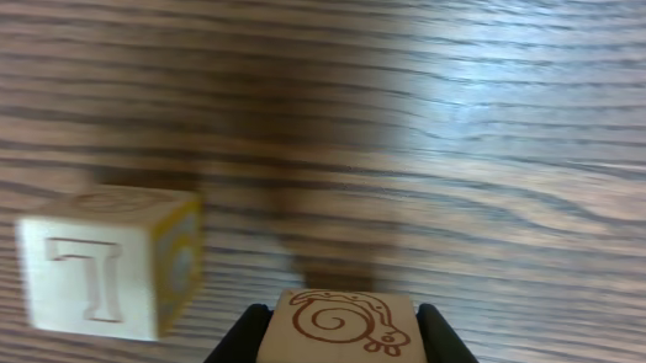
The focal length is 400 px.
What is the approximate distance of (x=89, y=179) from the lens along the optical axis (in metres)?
0.12

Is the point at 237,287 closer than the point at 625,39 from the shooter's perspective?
No

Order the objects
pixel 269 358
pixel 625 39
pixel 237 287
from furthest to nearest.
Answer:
pixel 237 287, pixel 625 39, pixel 269 358

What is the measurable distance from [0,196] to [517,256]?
154 millimetres

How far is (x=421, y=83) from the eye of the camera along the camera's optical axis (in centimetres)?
10.2

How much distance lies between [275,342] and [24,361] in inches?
4.62

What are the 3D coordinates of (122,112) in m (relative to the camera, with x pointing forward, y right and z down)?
(0.112, -0.056, -0.019)

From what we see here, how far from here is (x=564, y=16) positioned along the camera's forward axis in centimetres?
9.5

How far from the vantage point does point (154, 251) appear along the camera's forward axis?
0.294 ft

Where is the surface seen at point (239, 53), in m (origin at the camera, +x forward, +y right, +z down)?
(0.105, -0.022, -0.033)

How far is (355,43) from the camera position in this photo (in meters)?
0.10

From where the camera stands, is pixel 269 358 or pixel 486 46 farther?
pixel 486 46

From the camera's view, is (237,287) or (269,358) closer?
(269,358)

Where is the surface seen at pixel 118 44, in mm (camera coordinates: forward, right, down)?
(108, -54, -36)

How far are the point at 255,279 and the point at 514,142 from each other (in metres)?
0.08

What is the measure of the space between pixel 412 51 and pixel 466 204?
0.04 meters

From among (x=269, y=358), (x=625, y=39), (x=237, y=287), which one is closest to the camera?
(x=269, y=358)

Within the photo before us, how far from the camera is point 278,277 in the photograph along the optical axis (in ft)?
0.39

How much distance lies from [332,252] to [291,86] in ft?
0.16

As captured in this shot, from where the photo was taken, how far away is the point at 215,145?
0.11 m

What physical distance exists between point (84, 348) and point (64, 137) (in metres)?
0.07

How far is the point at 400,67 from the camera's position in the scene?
0.10 meters

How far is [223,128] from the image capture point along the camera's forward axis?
0.11 meters
